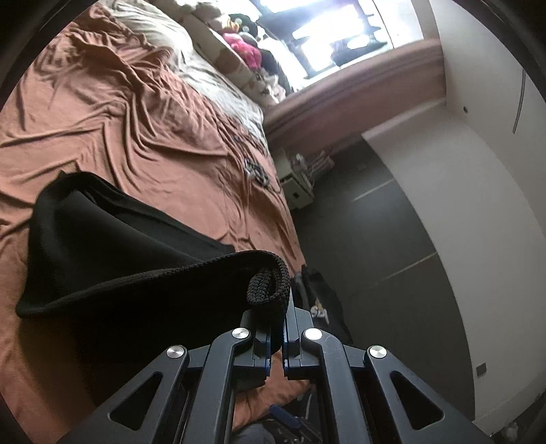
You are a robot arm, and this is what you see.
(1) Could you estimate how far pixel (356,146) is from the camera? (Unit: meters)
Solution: 1.76
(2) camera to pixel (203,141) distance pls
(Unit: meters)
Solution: 0.54
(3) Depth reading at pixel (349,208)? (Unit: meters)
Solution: 1.62
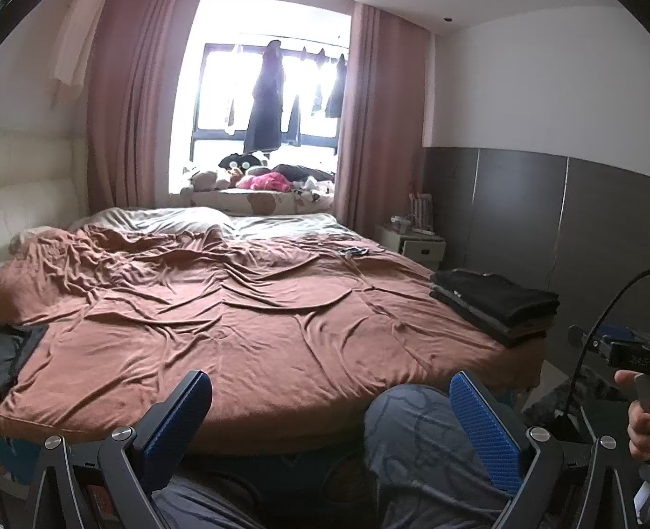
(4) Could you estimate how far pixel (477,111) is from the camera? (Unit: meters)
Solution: 1.59
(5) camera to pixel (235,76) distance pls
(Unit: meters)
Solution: 2.09
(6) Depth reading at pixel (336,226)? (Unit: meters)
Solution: 1.74
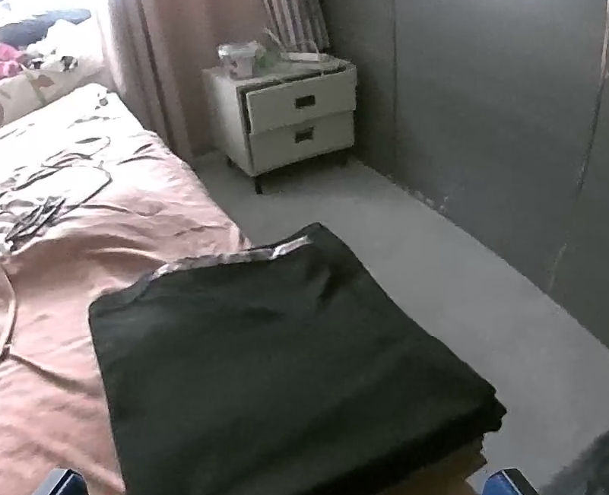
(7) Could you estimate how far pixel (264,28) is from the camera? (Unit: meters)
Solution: 1.92
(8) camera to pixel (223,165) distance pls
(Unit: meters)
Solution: 2.07
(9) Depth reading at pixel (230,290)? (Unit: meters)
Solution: 0.51
